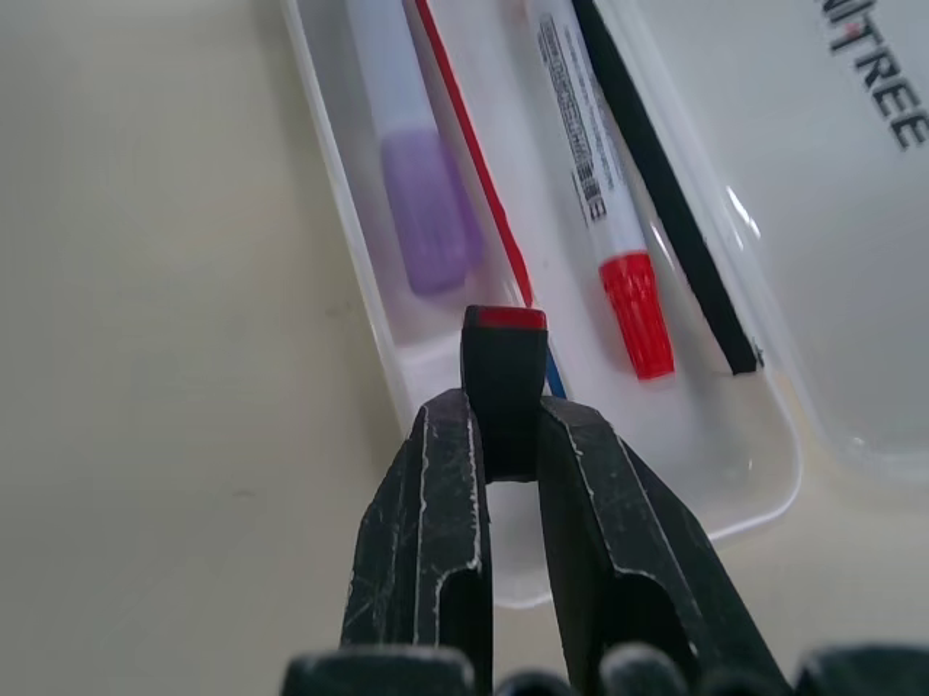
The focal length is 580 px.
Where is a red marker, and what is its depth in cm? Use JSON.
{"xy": [588, 138], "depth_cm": 15.4}
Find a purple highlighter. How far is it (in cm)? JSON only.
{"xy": [418, 190], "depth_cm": 13.8}
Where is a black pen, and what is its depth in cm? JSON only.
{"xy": [661, 161], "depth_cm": 15.2}
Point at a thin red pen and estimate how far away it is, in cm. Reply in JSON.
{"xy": [472, 145], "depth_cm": 15.4}
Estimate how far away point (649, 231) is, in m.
0.16
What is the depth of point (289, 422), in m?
0.14
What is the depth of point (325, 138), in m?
0.16
